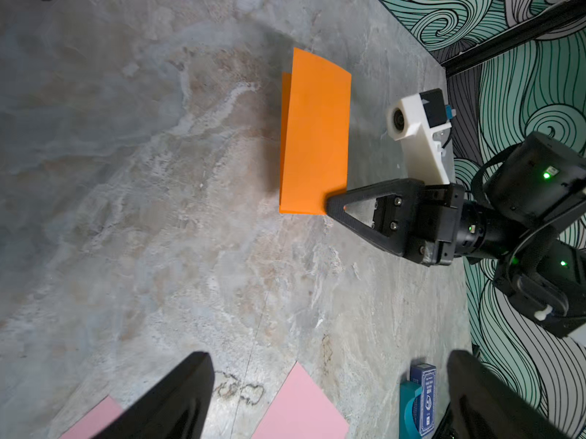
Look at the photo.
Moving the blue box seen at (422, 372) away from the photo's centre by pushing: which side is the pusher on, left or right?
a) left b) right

a

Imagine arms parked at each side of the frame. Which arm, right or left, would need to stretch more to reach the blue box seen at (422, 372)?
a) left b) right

a

